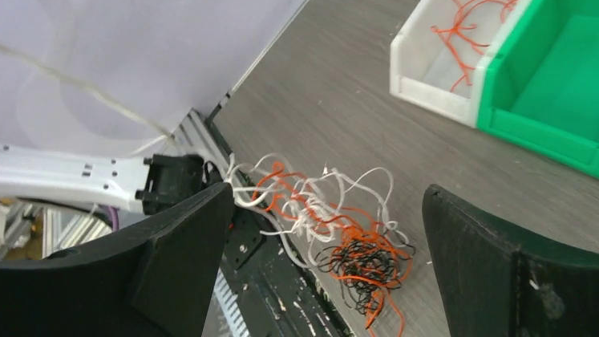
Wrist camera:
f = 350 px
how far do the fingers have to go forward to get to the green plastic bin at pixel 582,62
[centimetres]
21.2
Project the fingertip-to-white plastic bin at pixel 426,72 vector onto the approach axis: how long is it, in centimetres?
28.5
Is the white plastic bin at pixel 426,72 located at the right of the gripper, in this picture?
Yep.
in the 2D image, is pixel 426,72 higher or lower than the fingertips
Higher.
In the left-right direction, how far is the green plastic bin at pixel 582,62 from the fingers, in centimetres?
right 26.1
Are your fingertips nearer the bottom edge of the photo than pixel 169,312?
Nope.
